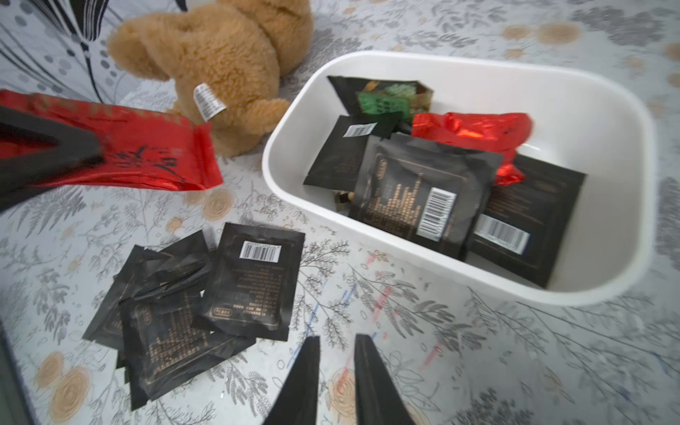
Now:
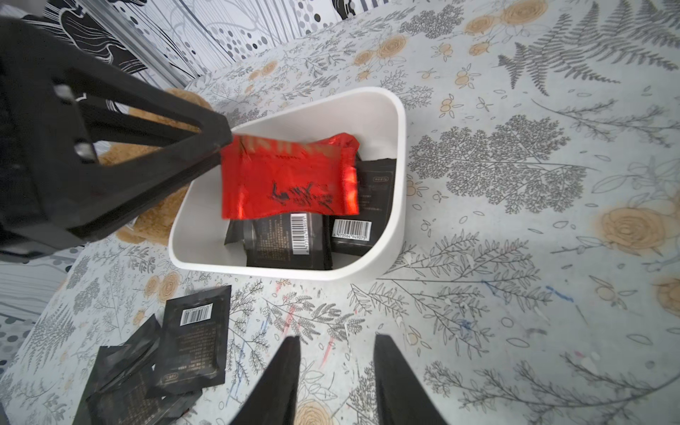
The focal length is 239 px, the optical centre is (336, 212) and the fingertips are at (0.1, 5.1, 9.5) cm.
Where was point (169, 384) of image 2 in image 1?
[220, 320]
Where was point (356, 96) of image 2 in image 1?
[559, 77]
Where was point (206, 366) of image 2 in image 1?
[267, 315]
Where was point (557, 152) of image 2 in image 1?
out of view
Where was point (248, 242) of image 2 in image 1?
[357, 199]
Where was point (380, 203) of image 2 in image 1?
[541, 215]
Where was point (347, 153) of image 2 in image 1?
[511, 139]
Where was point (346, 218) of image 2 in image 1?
[493, 216]
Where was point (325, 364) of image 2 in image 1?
[427, 368]
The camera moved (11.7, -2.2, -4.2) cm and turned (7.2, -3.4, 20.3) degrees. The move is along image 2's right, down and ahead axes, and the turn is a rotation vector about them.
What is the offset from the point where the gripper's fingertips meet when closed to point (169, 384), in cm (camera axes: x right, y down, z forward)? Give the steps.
Same point in image 1: (220, 320)
Lens distortion: small
Corrected for the turn = (220, 320) rotated by (-7.2, 3.4, -20.3) degrees = (281, 389)
Disparity in x = 281 − 169 = 112 px
Pixels from centre = 281 − 336 = -55 px
Depth = (focal length × move right − pixels from centre × move ahead) / disparity = (239 × 11.7 − (-55) × (-4.2)) / 112 = (2796.3 − 231) / 112 = 2565.3 / 112 = 22.9 cm
Right of the camera ≈ -16.1 cm
Down from the camera ≈ 15.5 cm
Offset = (right, down, depth) − fingertips = (-16.1, 15.5, 22.9) − (0.1, 5.1, 9.5) = (-16.2, 10.4, 13.4) cm
Is that point where the fingertips would close? no
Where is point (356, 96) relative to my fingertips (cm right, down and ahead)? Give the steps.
Same point in image 1: (559, 77)
Lens distortion: small
Corrected for the turn = (559, 77) rotated by (-7.2, 3.4, -20.3) degrees = (512, 41)
Disparity in x = 512 − 356 = 156 px
Pixels from centre = 512 − 336 = 176 px
Depth = (focal length × move right − pixels from centre × move ahead) / disparity = (239 × 11.7 − 176 × (-4.2)) / 156 = (2796.3 − (-739.2)) / 156 = 3535.5 / 156 = 22.7 cm
Right of the camera ≈ 1.9 cm
Down from the camera ≈ -10.3 cm
Offset = (right, down, depth) − fingertips = (1.9, -10.3, 22.7) − (0.1, 5.1, 9.5) = (1.8, -15.4, 13.2) cm
Is that point where the fingertips would close? no
